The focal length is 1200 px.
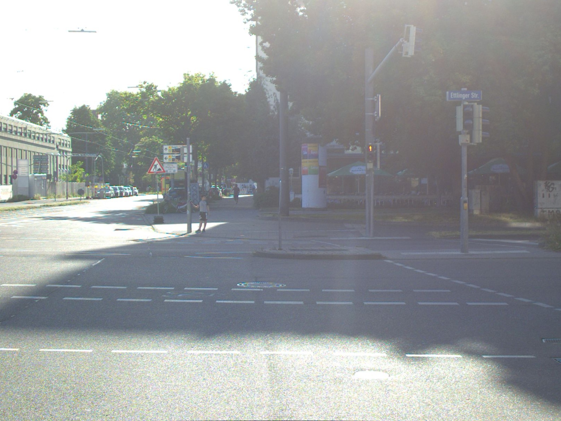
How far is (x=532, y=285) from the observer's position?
63.2 feet

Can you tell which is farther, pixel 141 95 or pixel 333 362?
pixel 141 95

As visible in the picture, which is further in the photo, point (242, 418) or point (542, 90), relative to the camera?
point (542, 90)

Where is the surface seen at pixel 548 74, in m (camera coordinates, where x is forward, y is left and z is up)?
(42.24, -9.42, 4.72)

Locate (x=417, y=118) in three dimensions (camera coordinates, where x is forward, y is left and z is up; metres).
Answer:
(44.75, -5.10, 3.40)

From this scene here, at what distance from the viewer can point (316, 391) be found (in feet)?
31.1

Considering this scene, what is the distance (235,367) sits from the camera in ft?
34.7

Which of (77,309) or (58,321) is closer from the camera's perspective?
(58,321)

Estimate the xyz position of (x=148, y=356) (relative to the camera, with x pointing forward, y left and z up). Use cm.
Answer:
(1129, 124, -136)

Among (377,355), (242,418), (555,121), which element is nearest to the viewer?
(242,418)

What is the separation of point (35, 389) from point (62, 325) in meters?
4.15

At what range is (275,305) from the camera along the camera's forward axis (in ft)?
53.3

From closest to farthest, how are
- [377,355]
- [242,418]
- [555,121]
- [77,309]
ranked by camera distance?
[242,418] → [377,355] → [77,309] → [555,121]

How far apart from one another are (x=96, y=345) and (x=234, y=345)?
1391 millimetres

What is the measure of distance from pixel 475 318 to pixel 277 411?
684 cm

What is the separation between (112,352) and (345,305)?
18.0 feet

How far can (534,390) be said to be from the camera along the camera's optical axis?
9.67m

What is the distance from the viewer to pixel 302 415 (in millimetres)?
8449

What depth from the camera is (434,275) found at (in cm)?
2079

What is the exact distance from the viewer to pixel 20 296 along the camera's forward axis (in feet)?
54.5

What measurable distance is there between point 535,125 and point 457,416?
3704 cm

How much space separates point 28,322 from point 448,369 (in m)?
5.23

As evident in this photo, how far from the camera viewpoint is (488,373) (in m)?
10.6
